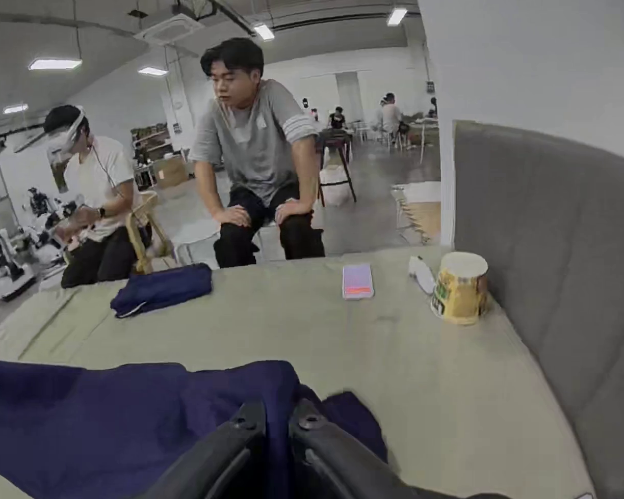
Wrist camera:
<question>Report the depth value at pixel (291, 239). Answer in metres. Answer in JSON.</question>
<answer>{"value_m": 1.077}</answer>
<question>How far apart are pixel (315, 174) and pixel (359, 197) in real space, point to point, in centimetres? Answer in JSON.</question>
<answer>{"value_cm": 232.1}</answer>
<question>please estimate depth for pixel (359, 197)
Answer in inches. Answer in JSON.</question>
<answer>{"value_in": 130.4}</answer>
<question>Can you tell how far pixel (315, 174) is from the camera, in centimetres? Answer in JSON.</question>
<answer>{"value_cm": 107.7}</answer>
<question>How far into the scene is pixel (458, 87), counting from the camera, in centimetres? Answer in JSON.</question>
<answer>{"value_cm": 82.2}</answer>
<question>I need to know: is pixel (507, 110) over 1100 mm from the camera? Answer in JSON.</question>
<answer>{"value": false}</answer>
